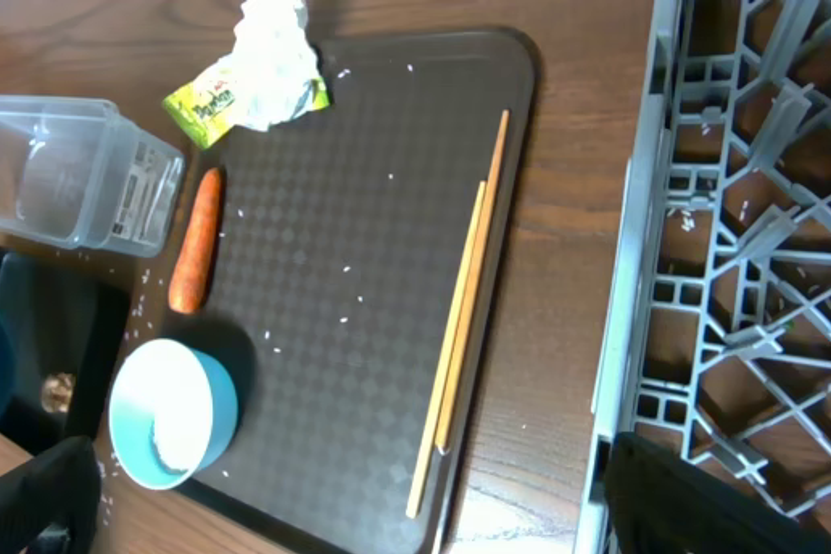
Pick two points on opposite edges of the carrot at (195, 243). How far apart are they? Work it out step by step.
Real size ≈ 13.3 cm
Edges: (183, 313), (208, 170)
Size in the image = √((208 - 183)² + (313 - 170)²) = 145 px
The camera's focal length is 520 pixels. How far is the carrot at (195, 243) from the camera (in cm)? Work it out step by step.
Depth = focal length · real size / size in the image = 520 · 13.3 / 145 = 47.7 cm
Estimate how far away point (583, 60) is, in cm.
35.7
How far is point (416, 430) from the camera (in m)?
0.369
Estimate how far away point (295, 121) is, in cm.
46.4
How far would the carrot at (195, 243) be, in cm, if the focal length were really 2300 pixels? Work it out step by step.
Depth = focal length · real size / size in the image = 2300 · 13.3 / 145 = 211.0 cm
